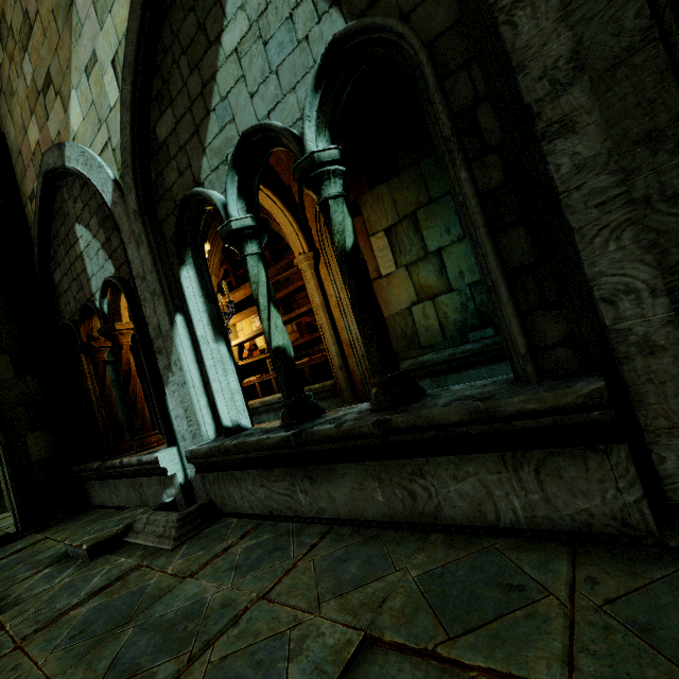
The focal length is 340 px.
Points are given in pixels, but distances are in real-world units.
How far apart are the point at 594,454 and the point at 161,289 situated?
3.97 meters

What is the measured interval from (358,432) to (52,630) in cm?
255

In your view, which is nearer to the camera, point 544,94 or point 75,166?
point 544,94

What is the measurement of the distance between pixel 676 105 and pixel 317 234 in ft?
17.7

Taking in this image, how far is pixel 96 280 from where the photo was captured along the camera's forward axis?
16.6 ft

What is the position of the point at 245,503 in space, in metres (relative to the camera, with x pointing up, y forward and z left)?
(-1.55, 3.21, 0.89)

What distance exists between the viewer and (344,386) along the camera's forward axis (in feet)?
20.4

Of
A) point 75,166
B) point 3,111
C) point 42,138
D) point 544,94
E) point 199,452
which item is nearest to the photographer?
point 544,94

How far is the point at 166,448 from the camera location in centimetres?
422

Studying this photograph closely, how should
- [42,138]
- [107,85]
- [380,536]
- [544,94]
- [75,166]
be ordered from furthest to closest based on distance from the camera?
[42,138]
[75,166]
[107,85]
[380,536]
[544,94]

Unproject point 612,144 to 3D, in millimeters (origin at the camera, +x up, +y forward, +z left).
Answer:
(844, 1472, -1184)

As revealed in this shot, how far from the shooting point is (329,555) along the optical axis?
223cm

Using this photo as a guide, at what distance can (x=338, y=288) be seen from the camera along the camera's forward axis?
6.34 meters

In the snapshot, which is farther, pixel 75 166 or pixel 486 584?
pixel 75 166

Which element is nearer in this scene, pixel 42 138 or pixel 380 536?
pixel 380 536

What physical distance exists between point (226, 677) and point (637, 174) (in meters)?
2.82

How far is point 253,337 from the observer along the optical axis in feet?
27.8

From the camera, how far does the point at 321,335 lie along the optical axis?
657cm

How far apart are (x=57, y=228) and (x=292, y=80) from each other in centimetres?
533

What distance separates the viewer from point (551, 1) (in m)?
1.52

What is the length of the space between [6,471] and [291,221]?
20.7 feet

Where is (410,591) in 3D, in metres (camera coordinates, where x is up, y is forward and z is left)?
(-1.24, 1.67, -0.35)

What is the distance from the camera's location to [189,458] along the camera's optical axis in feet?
11.2
